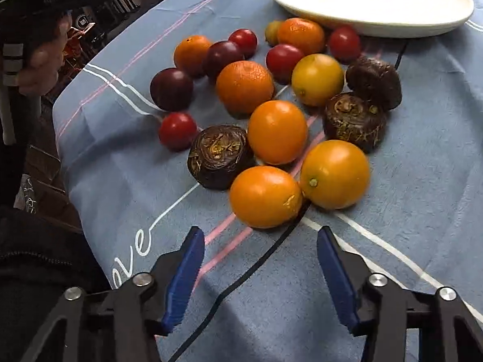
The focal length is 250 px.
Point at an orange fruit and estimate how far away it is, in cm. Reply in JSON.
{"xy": [265, 196], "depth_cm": 12.1}
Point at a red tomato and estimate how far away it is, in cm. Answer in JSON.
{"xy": [177, 131], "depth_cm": 18.0}
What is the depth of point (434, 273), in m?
0.10
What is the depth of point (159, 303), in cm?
6.7
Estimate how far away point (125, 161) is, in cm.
19.9
